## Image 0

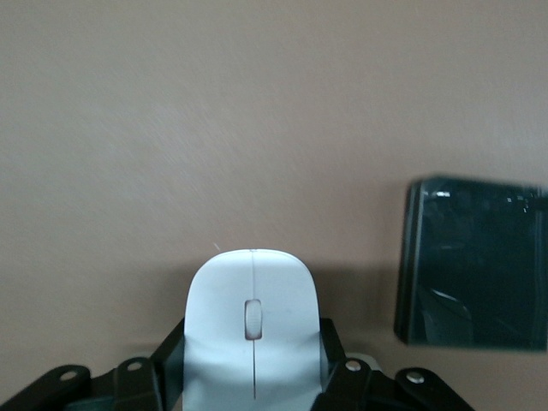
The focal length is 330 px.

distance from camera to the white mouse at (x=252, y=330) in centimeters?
14.0 centimetres
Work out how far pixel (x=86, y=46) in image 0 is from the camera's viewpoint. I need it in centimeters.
16.1 centimetres
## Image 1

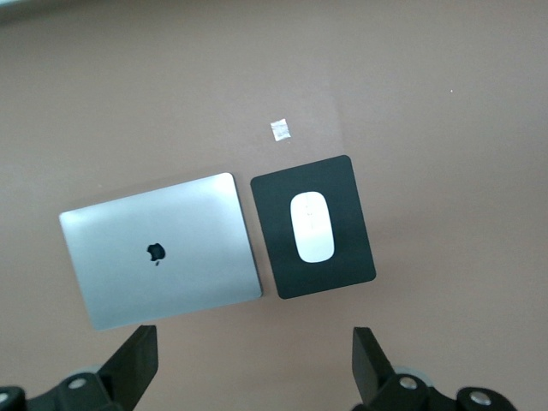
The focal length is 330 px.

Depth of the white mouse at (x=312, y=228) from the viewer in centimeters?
53.2 centimetres
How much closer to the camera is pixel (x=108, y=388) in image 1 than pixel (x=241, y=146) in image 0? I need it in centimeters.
5.5 centimetres
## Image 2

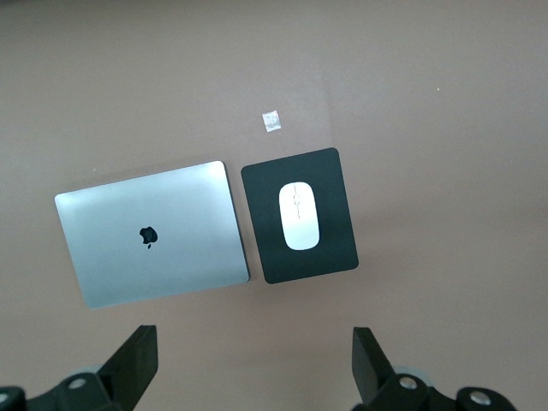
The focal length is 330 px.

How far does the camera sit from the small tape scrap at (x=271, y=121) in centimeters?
54.0 centimetres
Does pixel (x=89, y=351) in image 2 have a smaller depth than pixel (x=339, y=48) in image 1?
nope
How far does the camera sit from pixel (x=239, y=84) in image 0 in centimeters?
16.7 centimetres
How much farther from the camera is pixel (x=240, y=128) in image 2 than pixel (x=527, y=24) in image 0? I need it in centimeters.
36.3 centimetres
